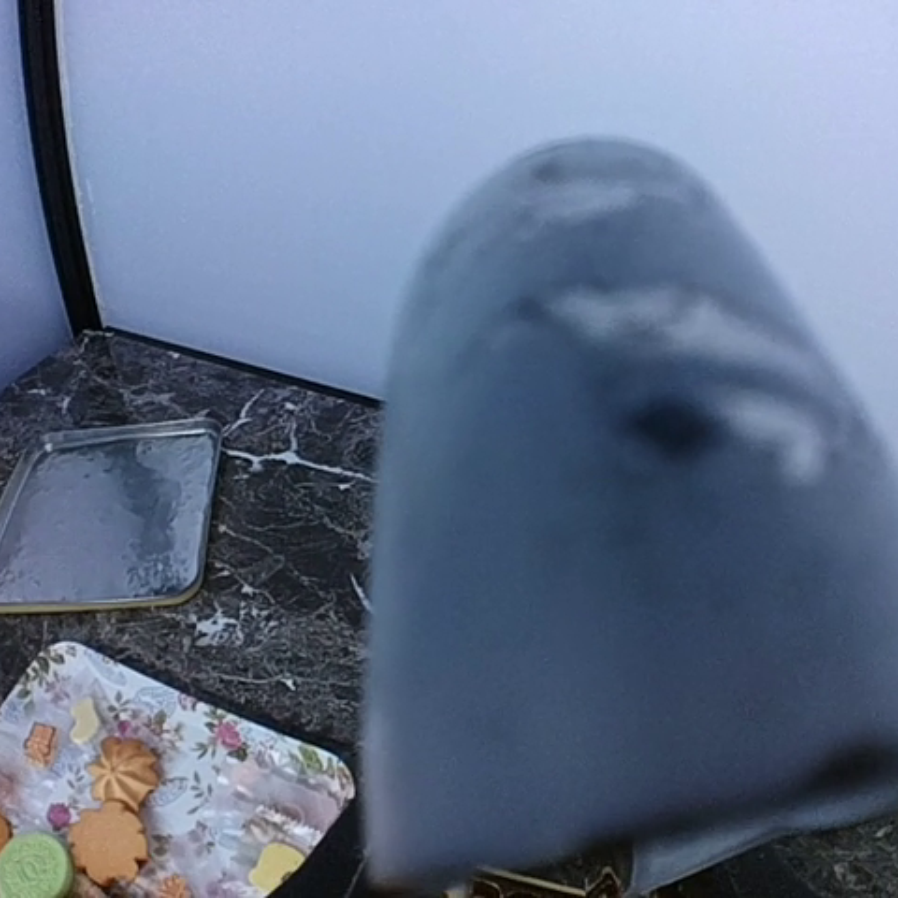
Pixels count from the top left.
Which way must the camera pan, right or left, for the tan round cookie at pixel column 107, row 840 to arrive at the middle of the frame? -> Left.
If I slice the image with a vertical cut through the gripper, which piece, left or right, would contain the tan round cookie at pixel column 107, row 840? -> Left.
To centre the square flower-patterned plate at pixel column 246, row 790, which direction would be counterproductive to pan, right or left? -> Right.
